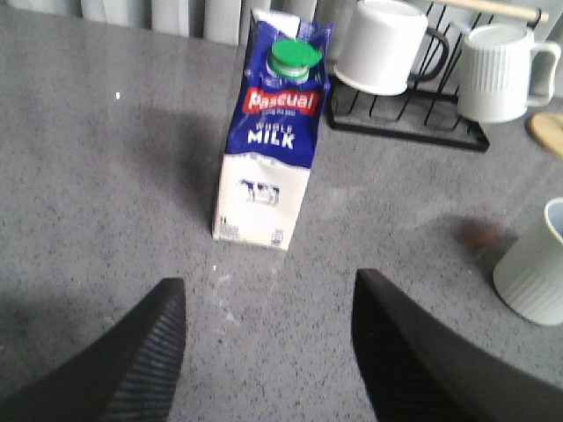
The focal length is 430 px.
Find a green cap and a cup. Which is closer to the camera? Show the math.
Green cap: pixel (292, 57), depth ≈ 29.8 cm
Cup: pixel (385, 31), depth ≈ 48.2 cm
Compare the depths: 29.8 < 48.2
Closer: green cap
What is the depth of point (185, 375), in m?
0.321
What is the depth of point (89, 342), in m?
0.325
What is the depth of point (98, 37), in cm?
64.9
